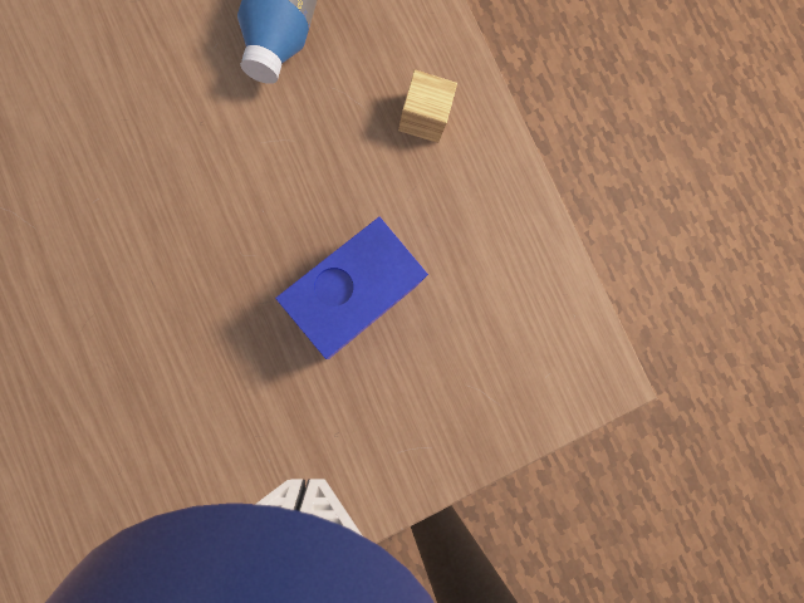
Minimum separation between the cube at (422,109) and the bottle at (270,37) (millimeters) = 94
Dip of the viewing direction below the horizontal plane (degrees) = 81
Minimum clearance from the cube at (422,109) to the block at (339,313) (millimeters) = 98
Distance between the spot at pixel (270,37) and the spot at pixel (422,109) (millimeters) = 132
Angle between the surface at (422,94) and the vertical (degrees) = 90
